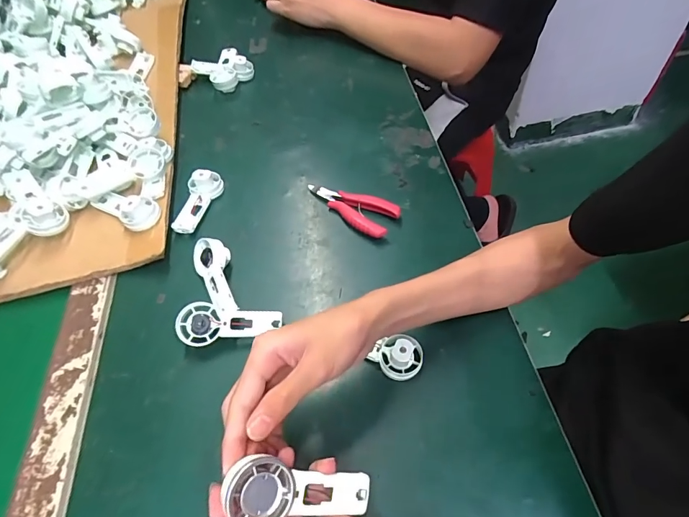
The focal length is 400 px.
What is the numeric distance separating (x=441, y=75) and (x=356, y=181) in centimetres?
29.0

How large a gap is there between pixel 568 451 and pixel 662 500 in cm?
13.6

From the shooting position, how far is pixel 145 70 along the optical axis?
64.5 cm

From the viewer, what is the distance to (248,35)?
2.419 ft

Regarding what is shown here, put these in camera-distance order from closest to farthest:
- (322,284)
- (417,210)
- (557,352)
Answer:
(322,284) → (417,210) → (557,352)

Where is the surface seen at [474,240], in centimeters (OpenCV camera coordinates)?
(15.3, -2.1, 45.5)

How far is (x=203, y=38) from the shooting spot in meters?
0.760

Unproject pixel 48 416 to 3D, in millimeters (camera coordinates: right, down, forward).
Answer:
(-255, 138, 379)

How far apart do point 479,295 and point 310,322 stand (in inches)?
6.38

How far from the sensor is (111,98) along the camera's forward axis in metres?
0.540

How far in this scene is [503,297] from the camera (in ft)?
1.215

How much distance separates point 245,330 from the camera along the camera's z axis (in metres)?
0.393

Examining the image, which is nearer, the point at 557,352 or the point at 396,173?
the point at 396,173

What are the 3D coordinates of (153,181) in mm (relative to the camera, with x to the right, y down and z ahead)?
(-223, -92, 502)

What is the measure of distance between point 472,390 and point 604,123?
1521 millimetres

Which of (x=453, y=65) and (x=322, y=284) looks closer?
(x=322, y=284)

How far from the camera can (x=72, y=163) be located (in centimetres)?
51.7

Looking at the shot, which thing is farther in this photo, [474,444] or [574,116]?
[574,116]

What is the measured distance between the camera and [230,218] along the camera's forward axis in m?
0.495

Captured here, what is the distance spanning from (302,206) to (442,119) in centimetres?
49.3

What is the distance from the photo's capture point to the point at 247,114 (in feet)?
2.011

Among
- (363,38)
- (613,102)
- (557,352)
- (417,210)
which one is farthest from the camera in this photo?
(613,102)

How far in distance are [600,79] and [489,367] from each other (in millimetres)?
1421
